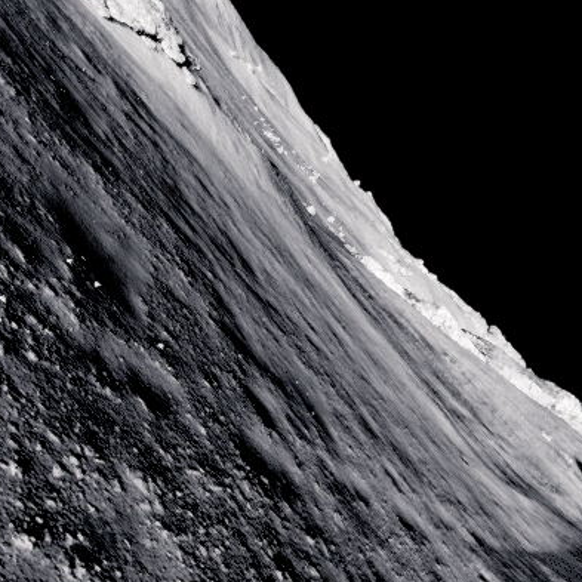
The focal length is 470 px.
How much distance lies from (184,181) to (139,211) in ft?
14.0

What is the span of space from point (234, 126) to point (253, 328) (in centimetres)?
1602

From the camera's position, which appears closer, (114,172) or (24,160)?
(24,160)

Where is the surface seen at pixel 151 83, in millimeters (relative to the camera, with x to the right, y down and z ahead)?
(-4072, -6186, 15138)

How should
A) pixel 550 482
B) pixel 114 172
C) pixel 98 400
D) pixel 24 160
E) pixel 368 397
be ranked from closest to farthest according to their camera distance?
pixel 98 400 → pixel 24 160 → pixel 114 172 → pixel 368 397 → pixel 550 482

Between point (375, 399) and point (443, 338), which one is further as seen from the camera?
point (443, 338)

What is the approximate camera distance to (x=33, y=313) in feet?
10.4

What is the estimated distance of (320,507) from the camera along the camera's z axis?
505 centimetres

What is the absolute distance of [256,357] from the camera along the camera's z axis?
259 inches

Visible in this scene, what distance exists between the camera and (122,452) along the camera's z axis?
2.97 meters

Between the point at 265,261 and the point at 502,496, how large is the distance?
1161 centimetres

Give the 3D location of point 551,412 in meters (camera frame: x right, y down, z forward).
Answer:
(24.75, 11.52, 41.93)

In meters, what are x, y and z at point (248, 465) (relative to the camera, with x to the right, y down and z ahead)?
(-0.37, 1.59, 4.26)

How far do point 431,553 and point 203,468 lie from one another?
5.56 metres

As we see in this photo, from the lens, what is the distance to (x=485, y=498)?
44.6 ft

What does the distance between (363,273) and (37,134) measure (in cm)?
2755

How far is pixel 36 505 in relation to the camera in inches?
88.2

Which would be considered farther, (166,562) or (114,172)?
(114,172)

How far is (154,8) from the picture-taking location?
19225mm

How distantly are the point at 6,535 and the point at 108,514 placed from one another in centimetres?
58

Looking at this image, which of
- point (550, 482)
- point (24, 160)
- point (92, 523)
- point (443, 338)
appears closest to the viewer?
point (92, 523)

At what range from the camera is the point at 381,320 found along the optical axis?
23.6m

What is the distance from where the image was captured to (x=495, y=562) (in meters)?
9.76
